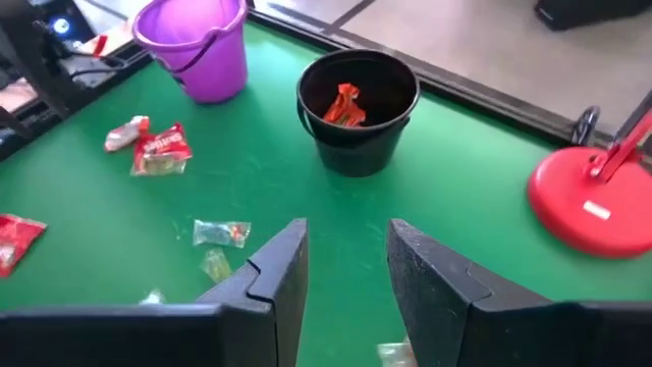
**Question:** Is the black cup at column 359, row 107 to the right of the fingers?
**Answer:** Yes.

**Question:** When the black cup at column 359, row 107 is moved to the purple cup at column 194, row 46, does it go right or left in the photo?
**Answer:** Left.

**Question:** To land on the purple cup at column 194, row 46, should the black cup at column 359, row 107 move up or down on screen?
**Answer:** Up.

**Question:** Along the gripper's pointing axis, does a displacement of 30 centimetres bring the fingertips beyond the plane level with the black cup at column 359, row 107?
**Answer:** No.

